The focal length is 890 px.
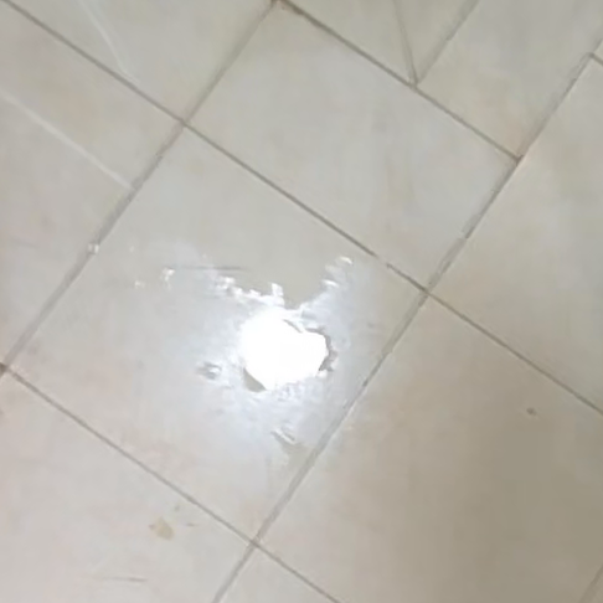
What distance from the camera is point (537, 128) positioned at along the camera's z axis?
891 mm

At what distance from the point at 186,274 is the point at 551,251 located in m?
0.37

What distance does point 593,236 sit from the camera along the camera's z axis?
89.1cm

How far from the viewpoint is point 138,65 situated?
903mm

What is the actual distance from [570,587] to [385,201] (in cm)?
42.8

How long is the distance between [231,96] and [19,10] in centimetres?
22.4

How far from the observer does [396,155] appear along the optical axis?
894 mm

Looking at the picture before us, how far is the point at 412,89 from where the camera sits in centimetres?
89.7

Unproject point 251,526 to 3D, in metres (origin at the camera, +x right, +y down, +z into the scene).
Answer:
(-0.048, 0.218, 0.879)

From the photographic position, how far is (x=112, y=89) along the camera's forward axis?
902 mm

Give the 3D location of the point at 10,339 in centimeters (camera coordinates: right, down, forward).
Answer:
(-28.2, 3.6, 89.8)

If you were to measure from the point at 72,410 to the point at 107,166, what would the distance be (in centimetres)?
23.9

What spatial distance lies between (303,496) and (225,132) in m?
0.37

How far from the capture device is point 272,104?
901mm

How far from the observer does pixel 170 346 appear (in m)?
0.88

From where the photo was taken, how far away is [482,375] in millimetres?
874

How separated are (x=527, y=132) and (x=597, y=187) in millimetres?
91

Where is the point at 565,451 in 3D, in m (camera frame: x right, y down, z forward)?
(0.260, 0.148, 0.869)
